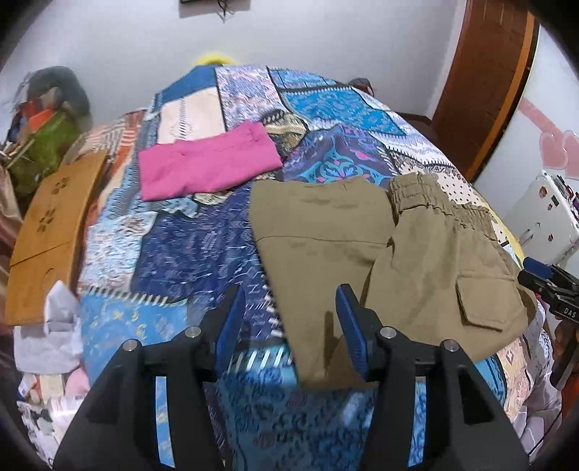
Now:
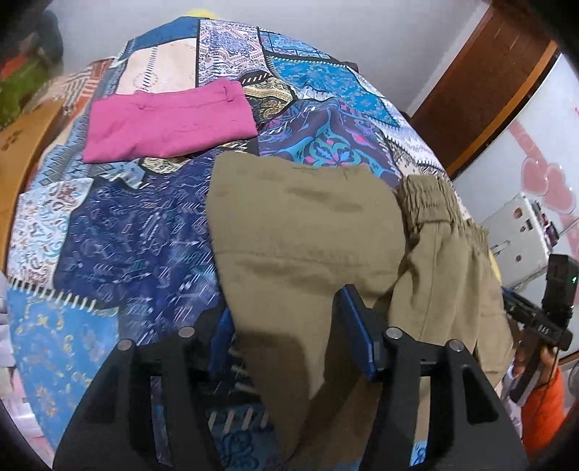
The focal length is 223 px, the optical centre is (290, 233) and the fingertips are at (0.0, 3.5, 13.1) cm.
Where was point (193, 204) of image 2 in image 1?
[240, 221]
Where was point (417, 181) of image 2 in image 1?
[400, 180]
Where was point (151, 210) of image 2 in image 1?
[208, 230]
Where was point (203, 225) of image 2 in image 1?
[248, 235]
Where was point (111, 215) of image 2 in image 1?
[176, 236]
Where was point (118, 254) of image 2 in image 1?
[185, 263]
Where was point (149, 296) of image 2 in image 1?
[211, 289]
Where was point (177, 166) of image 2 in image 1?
[223, 198]
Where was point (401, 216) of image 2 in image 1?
[388, 209]
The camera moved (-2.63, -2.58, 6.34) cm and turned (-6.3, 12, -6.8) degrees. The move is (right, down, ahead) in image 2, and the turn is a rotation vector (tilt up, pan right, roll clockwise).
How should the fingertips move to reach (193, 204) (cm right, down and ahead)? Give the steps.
Same point in image 1: (240, 221)
Lens distortion: too large to triangulate
Depth ≈ 15.9 cm
Right of the camera ≈ -7.4 cm
Down from the camera ≈ -2.3 cm
From the fingertips = (right, down, depth) − fingertips = (-7.4, -2.3, 15.9) − (0.0, 3.5, 13.1) = (-7.4, -5.8, 2.8) cm
Between the fingers? no
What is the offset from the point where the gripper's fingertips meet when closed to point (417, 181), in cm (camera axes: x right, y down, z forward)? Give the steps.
Same point in image 1: (400, 180)
Lens distortion: significant, but it mostly cancels in the depth
Without the rotation = (400, 180) rotated by (6.3, -12, 6.8) degrees = (355, 169)
Disparity in x = 355 − 417 = -62 px
Pixels from centre = 355 − 290 = 65 px
Depth = (focal length × move right − pixels from centre × move ahead) ÷ disparity = (223 × (-2.63) − 65 × 6.34) ÷ (-62) = (-586.49 − 412.1) ÷ (-62) = -998.59 ÷ (-62) = 16.1 cm
Right of the camera ≈ 10.7 cm
Down from the camera ≈ -4.4 cm
From the fingertips = (right, down, depth) − fingertips = (10.7, -4.4, 16.1) − (0.0, 3.5, 13.1) = (10.7, -7.9, 3.0) cm
Between the fingers? no
